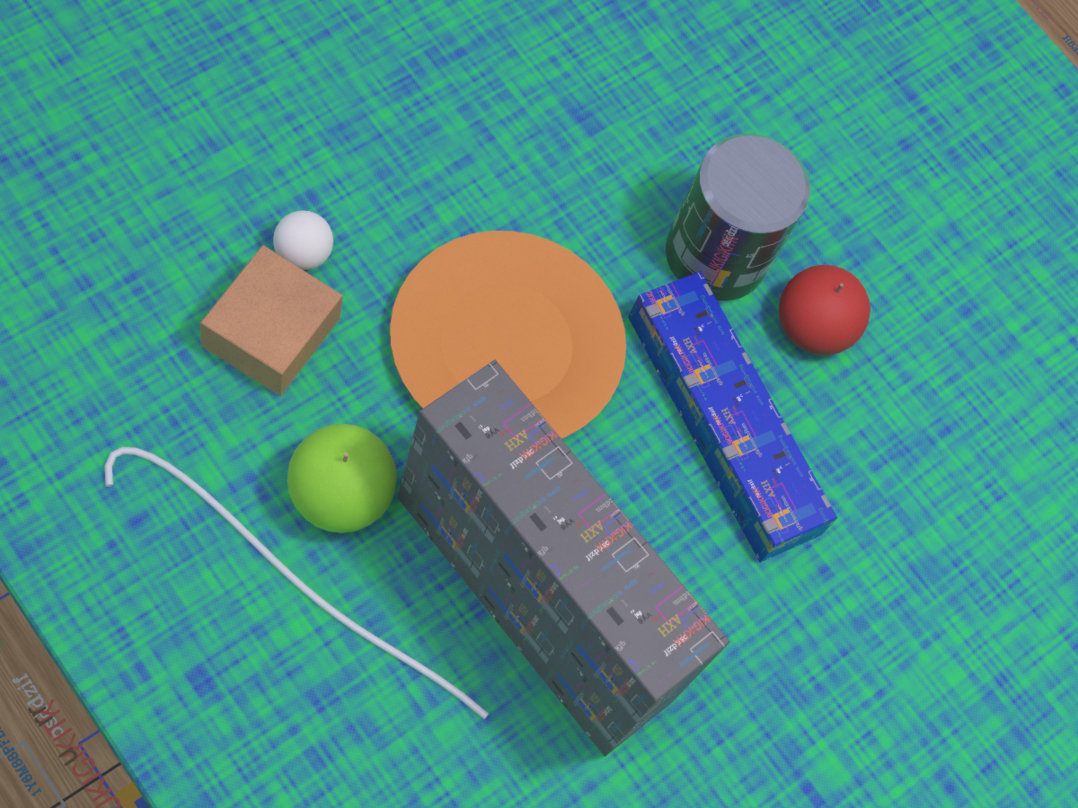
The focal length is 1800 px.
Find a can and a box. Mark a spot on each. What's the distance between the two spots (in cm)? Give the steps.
Can: pixel (737, 214), depth ≈ 116.2 cm
Box: pixel (731, 417), depth ≈ 118.7 cm
Gap across the image ≈ 13.1 cm
Depth gap = 118.7 - 116.2 = 2.5 cm
Total distance = √(gap across the image² + depth gap²) = √(13.1² + 2.5²) = 13.3 cm
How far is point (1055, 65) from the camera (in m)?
1.388
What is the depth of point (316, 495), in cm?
110.4
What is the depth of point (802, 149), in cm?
132.1
